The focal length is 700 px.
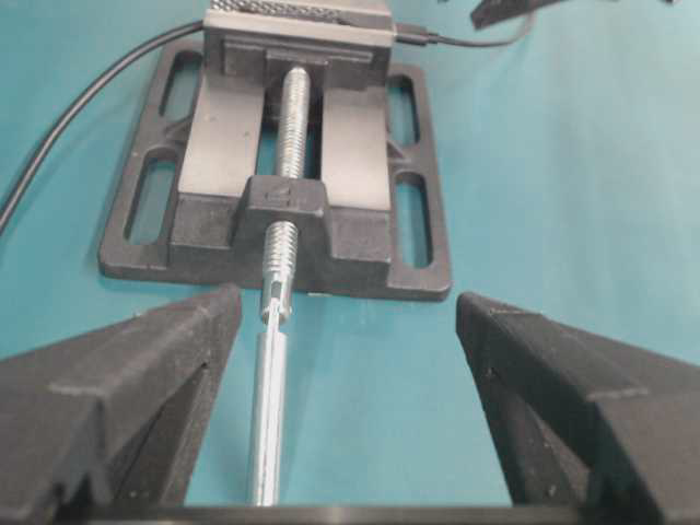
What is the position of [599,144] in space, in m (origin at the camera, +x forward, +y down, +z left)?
(0.437, -0.071, -0.165)

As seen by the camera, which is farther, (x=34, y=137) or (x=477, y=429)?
(x=34, y=137)

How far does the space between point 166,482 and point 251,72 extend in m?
0.30

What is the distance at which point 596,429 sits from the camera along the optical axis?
0.318 feet

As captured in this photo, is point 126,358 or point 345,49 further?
point 345,49

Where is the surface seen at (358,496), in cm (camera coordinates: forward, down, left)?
(27.1, 9.3, -0.8)

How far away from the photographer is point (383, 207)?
33.3 centimetres

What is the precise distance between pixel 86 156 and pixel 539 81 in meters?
0.30

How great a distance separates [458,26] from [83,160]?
11.35 inches

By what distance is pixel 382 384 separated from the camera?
0.999 ft

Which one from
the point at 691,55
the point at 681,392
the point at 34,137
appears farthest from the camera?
the point at 691,55

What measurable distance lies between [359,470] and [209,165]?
159 millimetres

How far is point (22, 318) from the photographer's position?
30.3 cm

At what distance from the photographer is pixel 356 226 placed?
0.32 meters

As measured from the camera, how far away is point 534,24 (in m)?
0.52

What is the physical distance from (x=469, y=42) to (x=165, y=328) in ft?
1.40

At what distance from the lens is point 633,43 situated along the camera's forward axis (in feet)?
1.72

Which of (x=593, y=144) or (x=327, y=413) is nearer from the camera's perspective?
(x=327, y=413)

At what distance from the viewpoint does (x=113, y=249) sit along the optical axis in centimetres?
32.0

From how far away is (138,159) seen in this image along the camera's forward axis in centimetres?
36.2

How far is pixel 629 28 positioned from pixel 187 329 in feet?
1.71

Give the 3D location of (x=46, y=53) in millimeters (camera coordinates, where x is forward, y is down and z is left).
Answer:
(427, -126, 179)

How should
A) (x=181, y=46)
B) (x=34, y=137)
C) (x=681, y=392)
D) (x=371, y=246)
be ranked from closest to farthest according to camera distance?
(x=681, y=392) < (x=371, y=246) < (x=34, y=137) < (x=181, y=46)
